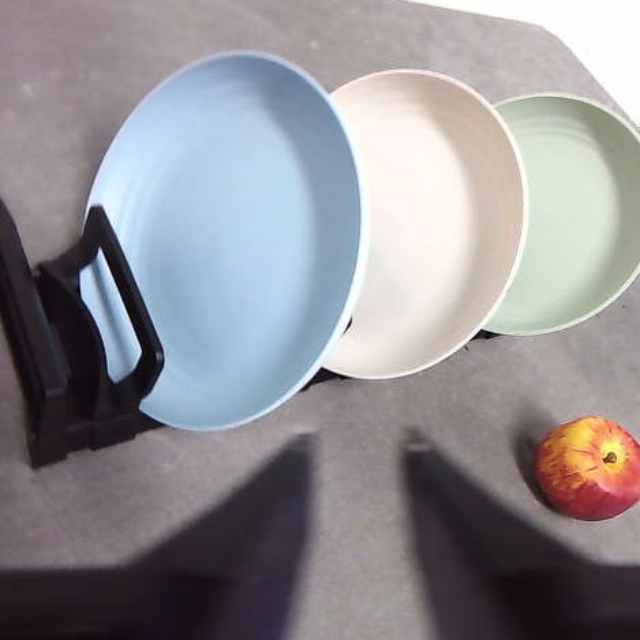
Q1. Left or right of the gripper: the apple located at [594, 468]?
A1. right

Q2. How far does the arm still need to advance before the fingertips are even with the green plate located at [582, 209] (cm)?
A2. 39.0 cm

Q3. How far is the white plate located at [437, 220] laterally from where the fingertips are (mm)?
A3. right 51 mm

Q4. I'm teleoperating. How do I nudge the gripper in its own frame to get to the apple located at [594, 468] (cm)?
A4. right 16.3 cm, down 17.4 cm, forward 25.4 cm

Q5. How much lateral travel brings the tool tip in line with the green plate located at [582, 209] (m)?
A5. right 0.180 m

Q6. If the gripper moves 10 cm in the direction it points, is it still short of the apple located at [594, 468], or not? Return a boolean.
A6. true

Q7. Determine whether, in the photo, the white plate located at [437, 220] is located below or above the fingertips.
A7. above

